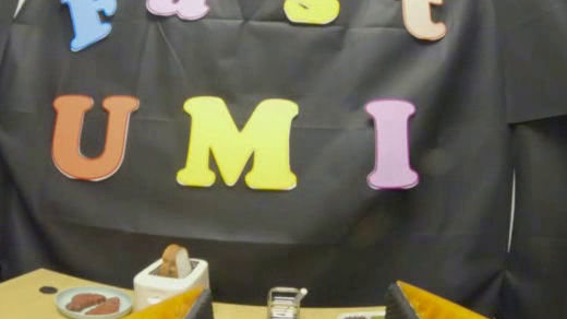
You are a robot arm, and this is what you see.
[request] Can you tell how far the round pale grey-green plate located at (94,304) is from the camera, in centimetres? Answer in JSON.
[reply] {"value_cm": 72.8}
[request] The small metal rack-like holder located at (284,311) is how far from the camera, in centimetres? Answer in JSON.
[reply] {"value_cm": 72.1}
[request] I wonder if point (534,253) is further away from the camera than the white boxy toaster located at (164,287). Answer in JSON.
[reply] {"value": true}
